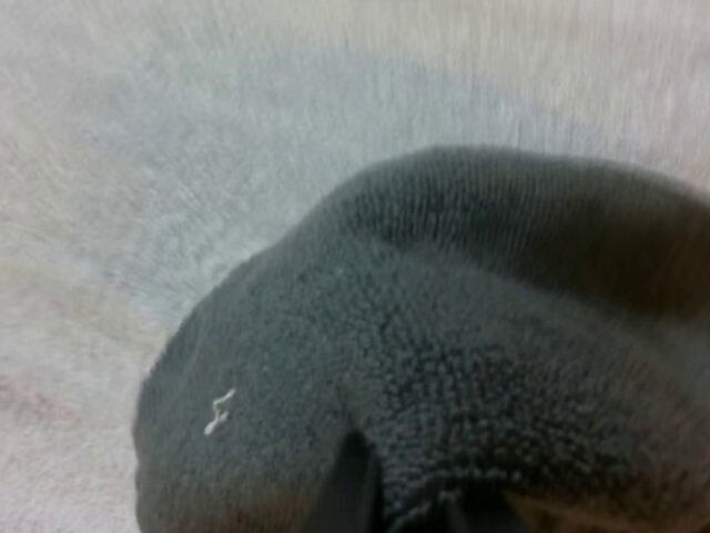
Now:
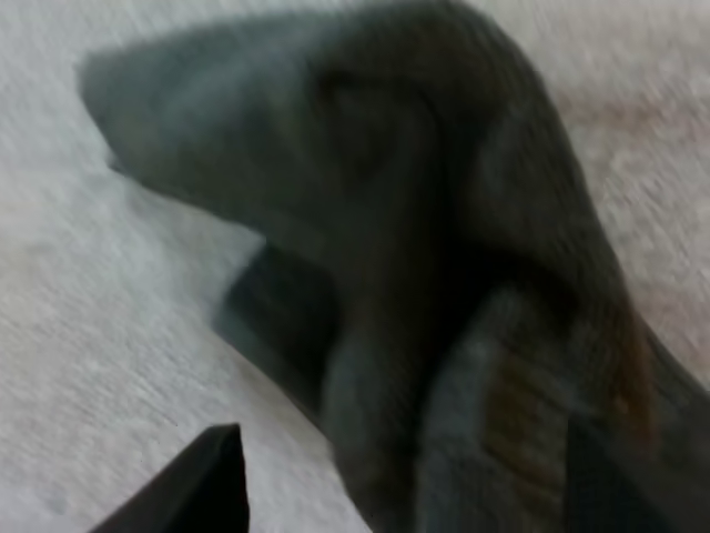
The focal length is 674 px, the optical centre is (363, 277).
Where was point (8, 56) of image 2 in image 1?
out of view
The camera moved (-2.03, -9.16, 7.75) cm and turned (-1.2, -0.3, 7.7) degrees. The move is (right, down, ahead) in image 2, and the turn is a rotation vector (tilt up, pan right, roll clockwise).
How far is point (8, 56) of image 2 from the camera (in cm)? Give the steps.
In image 1: out of view, so can't triangulate
Estimated depth ≈ 26.7 cm
